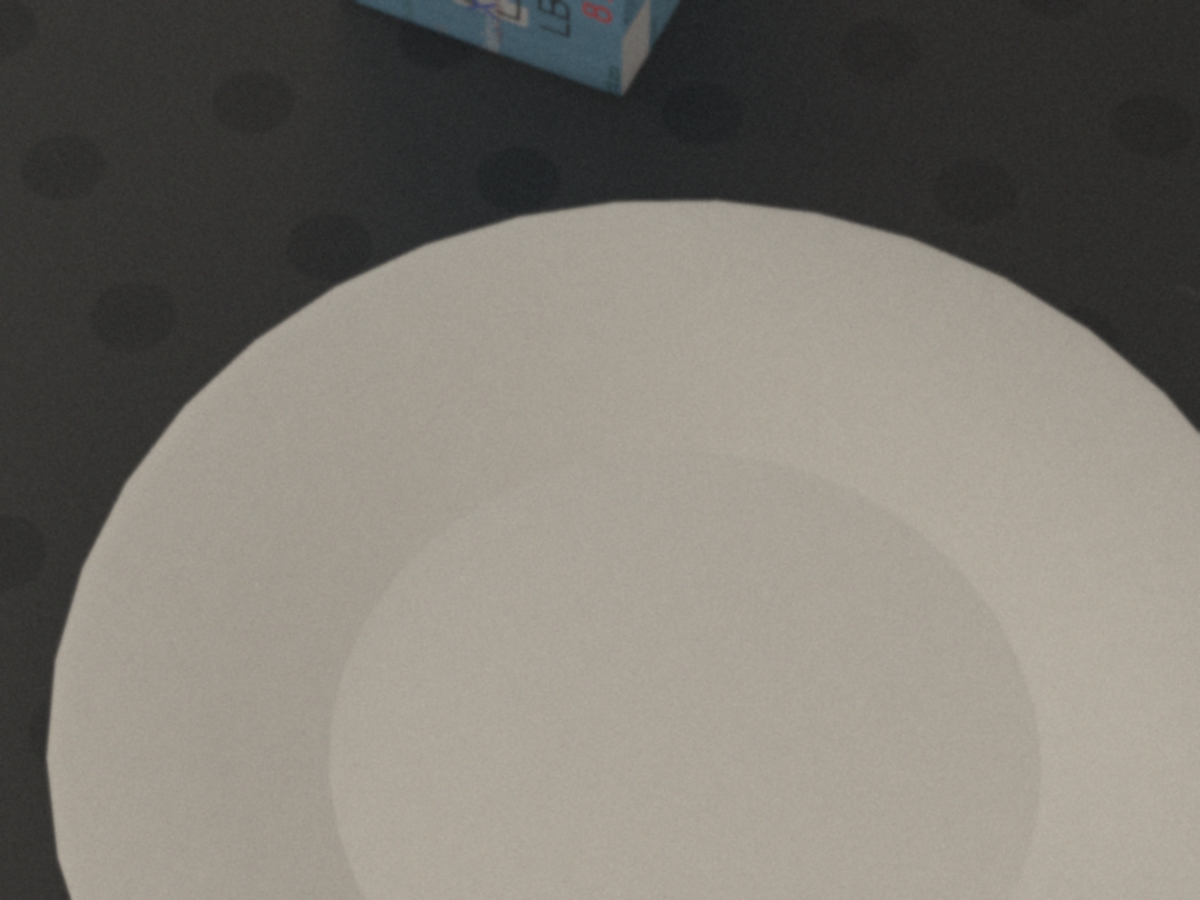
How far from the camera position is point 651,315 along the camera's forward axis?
0.601 meters

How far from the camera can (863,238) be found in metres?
0.602

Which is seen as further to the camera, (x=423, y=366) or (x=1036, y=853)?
(x=423, y=366)

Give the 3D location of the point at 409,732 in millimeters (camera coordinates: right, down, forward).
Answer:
(-34, 50, 561)

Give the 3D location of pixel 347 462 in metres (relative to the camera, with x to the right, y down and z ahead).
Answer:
(-0.047, 0.002, 0.584)

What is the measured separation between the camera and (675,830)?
550 mm

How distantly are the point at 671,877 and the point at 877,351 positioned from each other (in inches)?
4.45

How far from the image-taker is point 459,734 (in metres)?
0.560

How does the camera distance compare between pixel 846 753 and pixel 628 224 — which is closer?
pixel 846 753

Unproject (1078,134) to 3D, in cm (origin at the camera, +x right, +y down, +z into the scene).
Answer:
(9.8, -6.4, 64.4)

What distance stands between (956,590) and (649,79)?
137mm

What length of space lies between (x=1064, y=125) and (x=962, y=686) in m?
0.137

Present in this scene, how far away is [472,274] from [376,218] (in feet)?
0.129

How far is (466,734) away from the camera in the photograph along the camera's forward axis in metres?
0.560

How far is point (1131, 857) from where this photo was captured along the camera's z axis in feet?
1.774

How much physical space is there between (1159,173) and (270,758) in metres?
0.220

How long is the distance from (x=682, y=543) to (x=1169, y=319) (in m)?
0.111

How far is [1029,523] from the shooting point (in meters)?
0.580

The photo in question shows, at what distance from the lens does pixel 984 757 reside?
55.8 cm

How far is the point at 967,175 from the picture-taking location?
0.637 metres
